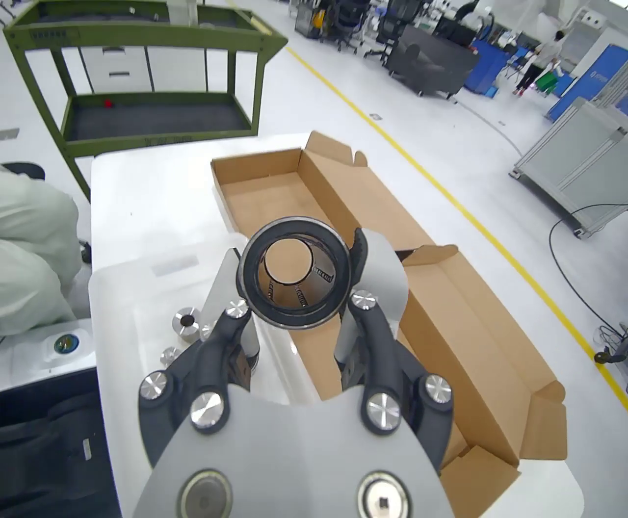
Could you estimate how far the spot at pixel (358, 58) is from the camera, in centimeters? About 358.0 cm.
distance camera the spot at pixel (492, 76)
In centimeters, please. About 375.4 cm.
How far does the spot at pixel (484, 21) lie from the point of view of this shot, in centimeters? About 248.1 cm.
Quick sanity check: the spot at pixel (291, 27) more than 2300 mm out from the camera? Yep.
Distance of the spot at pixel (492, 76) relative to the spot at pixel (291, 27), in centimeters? About 359.5 cm.
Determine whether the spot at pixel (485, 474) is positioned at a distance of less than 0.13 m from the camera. Nope.
